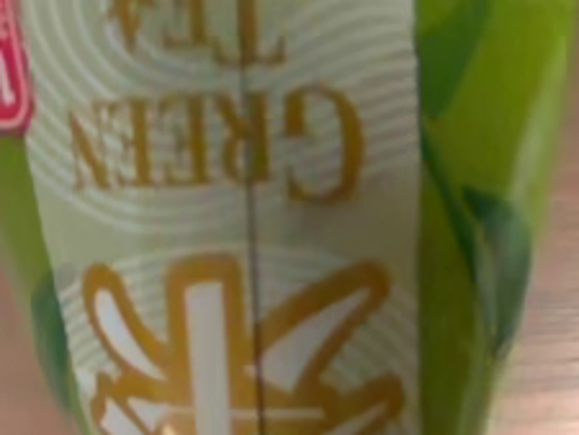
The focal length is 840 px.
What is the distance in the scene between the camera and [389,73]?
6.2 centimetres

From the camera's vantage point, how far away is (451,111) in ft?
0.213

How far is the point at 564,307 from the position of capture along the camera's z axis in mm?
238

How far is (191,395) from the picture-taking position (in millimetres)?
64

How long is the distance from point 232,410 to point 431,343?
1.7cm

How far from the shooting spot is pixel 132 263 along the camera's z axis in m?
0.063

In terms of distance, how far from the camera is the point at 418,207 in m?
0.064

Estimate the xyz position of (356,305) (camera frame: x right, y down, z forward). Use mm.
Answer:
(5, 7, 63)

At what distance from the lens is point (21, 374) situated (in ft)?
0.852

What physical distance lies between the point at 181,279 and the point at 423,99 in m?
0.023

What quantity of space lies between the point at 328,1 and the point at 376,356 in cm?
2.7

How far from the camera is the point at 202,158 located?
6.1 cm

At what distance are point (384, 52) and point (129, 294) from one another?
0.086ft

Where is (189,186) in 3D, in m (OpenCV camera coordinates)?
(-0.007, -0.002, 0.061)

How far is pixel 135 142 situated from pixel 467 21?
2.7 centimetres

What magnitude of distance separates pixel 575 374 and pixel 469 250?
19.4cm

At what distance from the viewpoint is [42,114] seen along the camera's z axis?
0.212 feet

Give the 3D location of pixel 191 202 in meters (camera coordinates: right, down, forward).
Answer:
(-0.007, -0.001, 0.062)
